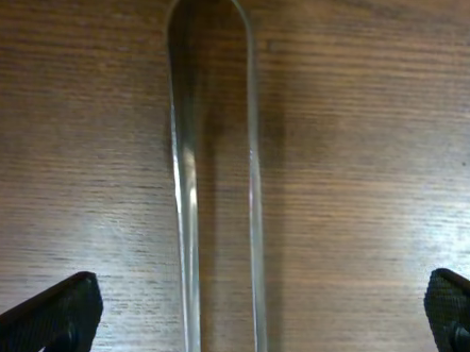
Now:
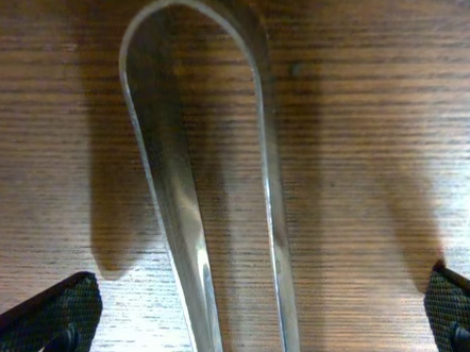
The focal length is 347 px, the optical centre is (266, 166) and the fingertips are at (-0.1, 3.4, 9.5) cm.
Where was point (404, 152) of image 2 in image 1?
[343, 111]
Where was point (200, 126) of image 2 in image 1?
[202, 82]
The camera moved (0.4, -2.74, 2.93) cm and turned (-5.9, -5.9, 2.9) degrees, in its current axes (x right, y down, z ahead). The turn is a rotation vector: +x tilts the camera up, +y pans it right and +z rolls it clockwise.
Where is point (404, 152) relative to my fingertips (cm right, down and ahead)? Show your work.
Same point in image 1: (343, 111)
Lens distortion: small
Without the rotation = (343, 111) rotated by (5.9, 5.9, -2.9) degrees = (380, 66)
Shift in y = 66 - 152 = -86 px
Pixels from centre = 66 - 166 = -100 px
Depth = (focal length · move down - pixels from centre · move ahead) / shift = (347 · (-2.74) - (-100) · 2.93) / (-86) = (-950.78 - (-293)) / (-86) = -657.78 / (-86) = 7.6 cm
Right of the camera = (x - centre x) · depth / focal length = (404 - 266) · 7.6 / 347 = 3.0 cm
Down from the camera = (y - centre y) · depth / focal length = (152 - 166) · 7.6 / 347 = -0.3 cm
Offset = (right, down, depth) - fingertips = (3.0, -0.3, 7.6) - (-0.1, 3.4, 9.5) = (3.1, -3.7, -1.9) cm
Between the fingers? no
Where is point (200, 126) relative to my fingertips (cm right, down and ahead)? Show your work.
Same point in image 1: (202, 82)
Lens distortion: small
Without the rotation = (202, 82) rotated by (5.9, 5.9, -2.9) degrees = (232, 47)
Shift in y = 47 - 126 = -79 px
Pixels from centre = 47 - 166 = -119 px
Depth = (focal length · move down - pixels from centre · move ahead) / shift = (347 · (-2.74) - (-119) · 2.93) / (-79) = (-950.78 - (-348.67)) / (-79) = -602.11 / (-79) = 7.6 cm
Right of the camera = (x - centre x) · depth / focal length = (200 - 266) · 7.6 / 347 = -1.4 cm
Down from the camera = (y - centre y) · depth / focal length = (126 - 166) · 7.6 / 347 = -0.9 cm
Offset = (right, down, depth) - fingertips = (-1.4, -0.9, 7.6) - (-0.1, 3.4, 9.5) = (-1.3, -4.3, -1.9) cm
Between the fingers? no
